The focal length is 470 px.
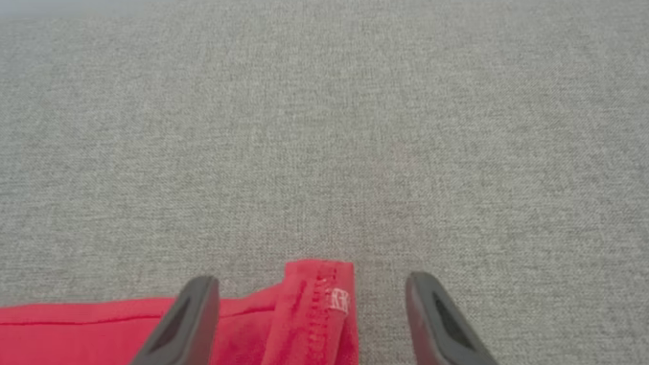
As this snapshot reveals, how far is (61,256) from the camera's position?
0.16m

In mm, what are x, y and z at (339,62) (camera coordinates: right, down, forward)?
(7, -51, 220)

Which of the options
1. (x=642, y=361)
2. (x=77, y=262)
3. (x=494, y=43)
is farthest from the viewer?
(x=494, y=43)

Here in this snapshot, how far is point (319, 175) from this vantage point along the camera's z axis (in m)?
0.18

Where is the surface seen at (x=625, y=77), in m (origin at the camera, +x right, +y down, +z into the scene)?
(0.125, -0.043, 0.205)

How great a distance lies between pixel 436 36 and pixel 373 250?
0.12 meters

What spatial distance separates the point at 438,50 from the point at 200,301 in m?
0.17

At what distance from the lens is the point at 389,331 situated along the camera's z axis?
0.452 feet

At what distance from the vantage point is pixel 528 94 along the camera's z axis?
0.20 metres

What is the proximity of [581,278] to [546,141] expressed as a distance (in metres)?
0.06

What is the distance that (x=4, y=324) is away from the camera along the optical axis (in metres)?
0.14

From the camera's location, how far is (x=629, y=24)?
229 millimetres

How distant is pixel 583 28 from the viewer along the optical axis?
8.95 inches

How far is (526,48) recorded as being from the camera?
0.22 meters

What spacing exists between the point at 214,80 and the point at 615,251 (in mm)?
171

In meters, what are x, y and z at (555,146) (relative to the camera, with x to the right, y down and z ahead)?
(0.086, -0.013, 0.181)

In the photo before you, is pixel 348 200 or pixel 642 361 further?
pixel 348 200

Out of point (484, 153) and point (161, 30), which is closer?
point (484, 153)

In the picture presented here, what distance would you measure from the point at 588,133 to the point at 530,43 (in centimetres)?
5.7

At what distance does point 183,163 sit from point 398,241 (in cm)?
8.8

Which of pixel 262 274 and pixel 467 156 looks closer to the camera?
pixel 262 274

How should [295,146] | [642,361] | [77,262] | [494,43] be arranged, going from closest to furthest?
[642,361] < [77,262] < [295,146] < [494,43]

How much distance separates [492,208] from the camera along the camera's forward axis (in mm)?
164
